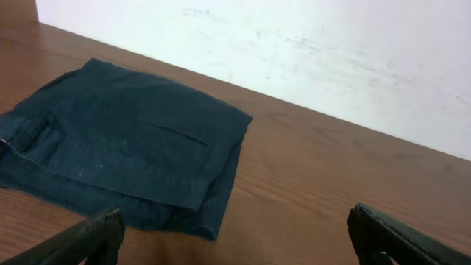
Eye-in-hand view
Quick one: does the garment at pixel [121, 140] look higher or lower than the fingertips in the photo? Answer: Higher.
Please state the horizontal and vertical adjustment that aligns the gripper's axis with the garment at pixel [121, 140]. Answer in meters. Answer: 0.130 metres left; 0.054 metres down.
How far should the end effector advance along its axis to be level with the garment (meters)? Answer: Around 0.168 metres.
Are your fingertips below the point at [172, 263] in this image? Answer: No.
